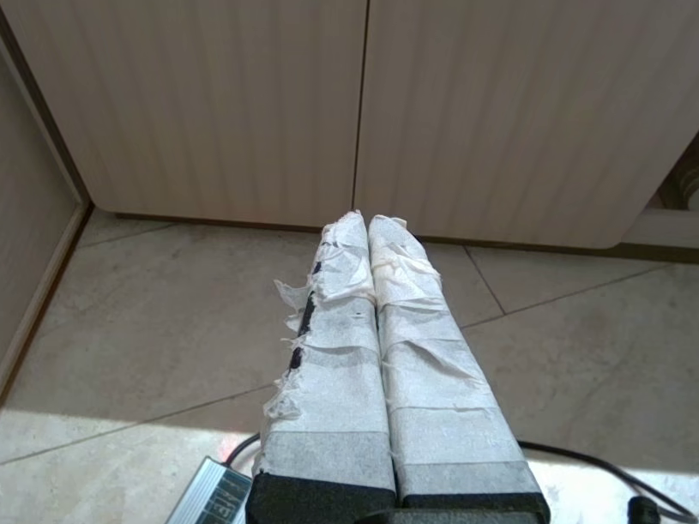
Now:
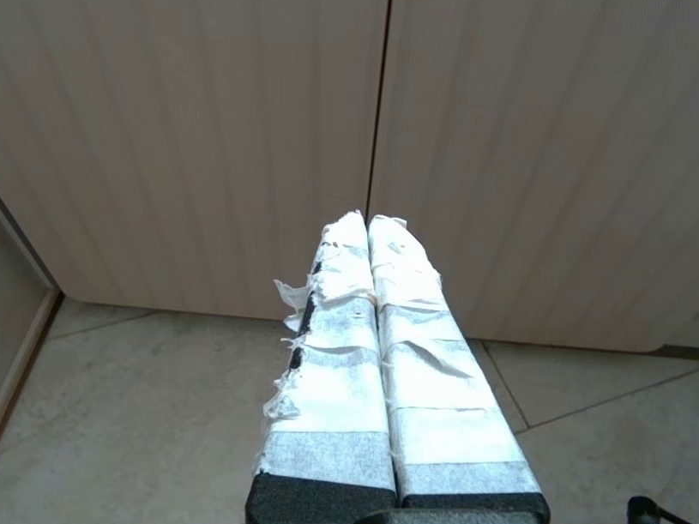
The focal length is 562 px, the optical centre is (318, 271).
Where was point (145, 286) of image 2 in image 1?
[166, 192]
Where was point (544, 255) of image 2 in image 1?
[511, 145]
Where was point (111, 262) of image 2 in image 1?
[138, 166]
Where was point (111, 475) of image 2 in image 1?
[139, 352]
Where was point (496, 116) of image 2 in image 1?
[463, 4]
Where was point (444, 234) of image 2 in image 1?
[426, 126]
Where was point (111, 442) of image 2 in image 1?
[137, 327]
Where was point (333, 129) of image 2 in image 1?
[331, 21]
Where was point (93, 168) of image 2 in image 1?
[128, 66]
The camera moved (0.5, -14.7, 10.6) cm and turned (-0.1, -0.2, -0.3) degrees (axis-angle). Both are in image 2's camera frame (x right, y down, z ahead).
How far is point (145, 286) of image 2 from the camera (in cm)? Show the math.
In image 1: (166, 192)
Lens distortion: small
Without the rotation = (166, 192) rotated by (0.1, 0.2, 0.3) degrees = (168, 190)
Disparity in y = 190 − 286 = -96 px
Pixels from centre = 190 − 271 = -81 px
Depth = (focal length × move down − pixels from centre × move ahead) / disparity = (562 × (-14.7) − (-81) × 10.6) / (-96) = (-8261.4 − (-858.6)) / (-96) = -7402.8 / (-96) = 77.1 cm
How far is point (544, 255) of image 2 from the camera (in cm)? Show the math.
In image 1: (511, 145)
Lens distortion: small
Without the rotation = (511, 145) rotated by (0.1, 0.2, 0.3) degrees = (514, 145)
Disparity in y = 145 − 255 = -110 px
Pixels from centre = 145 − 271 = -126 px
Depth = (focal length × move down − pixels from centre × move ahead) / disparity = (562 × (-14.7) − (-126) × 10.6) / (-110) = (-8261.4 − (-1335.6)) / (-110) = -6925.8 / (-110) = 63.0 cm
